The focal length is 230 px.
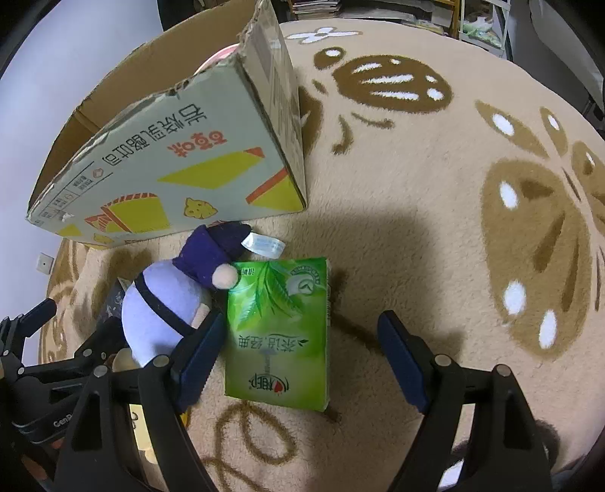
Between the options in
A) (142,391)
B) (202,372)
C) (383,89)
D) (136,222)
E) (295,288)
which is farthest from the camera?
(383,89)

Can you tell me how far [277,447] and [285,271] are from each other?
11.5 centimetres

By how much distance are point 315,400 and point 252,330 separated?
45mm

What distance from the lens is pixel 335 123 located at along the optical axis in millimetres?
166

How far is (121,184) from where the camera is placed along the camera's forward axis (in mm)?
91

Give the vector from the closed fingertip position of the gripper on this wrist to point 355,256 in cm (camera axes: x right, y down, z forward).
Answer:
(3.0, -3.3, 0.4)

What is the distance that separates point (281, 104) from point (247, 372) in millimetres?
131

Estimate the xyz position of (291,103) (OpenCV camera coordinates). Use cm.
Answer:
(-0.7, -9.7, 13.2)

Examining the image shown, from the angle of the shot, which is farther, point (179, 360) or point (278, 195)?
point (278, 195)

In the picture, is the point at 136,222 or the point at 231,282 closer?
the point at 231,282

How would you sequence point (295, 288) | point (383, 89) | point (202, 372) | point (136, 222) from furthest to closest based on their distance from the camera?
point (383, 89) → point (136, 222) → point (295, 288) → point (202, 372)

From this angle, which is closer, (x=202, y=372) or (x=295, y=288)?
(x=202, y=372)

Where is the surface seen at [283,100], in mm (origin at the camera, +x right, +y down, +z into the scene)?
(-10, -81, 106)

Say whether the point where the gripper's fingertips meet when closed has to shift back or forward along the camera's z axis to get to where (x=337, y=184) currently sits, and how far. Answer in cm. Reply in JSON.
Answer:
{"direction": "forward", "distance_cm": 2.0}

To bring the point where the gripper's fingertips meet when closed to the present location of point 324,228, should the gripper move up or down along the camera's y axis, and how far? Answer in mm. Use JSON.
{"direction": "up", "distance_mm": 50}

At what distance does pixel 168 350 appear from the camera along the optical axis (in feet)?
0.308

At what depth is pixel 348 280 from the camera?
130 millimetres

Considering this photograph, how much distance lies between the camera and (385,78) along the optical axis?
171 mm

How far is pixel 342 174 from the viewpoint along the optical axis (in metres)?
0.151

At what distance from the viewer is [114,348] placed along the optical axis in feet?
0.409

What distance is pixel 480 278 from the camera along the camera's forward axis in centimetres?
11.1

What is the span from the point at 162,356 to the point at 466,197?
0.188 meters

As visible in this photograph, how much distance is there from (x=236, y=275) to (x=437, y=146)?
163 millimetres

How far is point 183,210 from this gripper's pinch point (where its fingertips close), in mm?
98

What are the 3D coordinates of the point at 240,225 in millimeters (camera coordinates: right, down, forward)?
(-37, -15, 137)

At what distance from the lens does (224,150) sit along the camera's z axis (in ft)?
0.281

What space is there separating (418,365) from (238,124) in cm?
10.7
